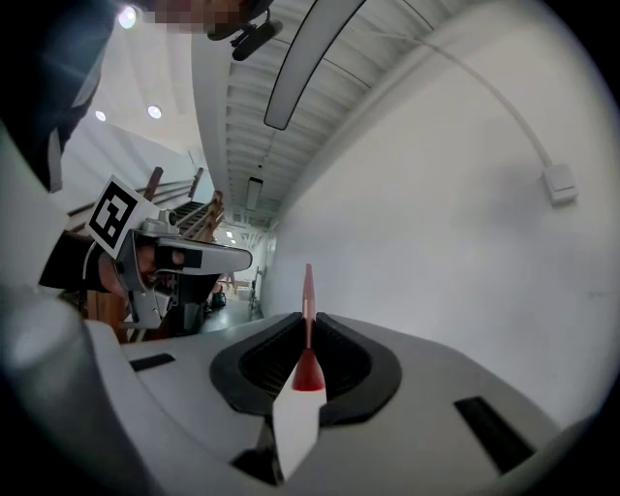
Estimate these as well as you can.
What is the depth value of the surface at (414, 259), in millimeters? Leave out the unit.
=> 455
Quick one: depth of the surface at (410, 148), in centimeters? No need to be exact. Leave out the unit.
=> 50
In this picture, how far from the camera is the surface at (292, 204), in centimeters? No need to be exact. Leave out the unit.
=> 215
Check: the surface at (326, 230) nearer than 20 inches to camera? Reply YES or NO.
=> NO
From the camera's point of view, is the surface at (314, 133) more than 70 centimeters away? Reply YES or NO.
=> YES
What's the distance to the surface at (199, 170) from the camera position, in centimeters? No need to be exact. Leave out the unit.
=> 337
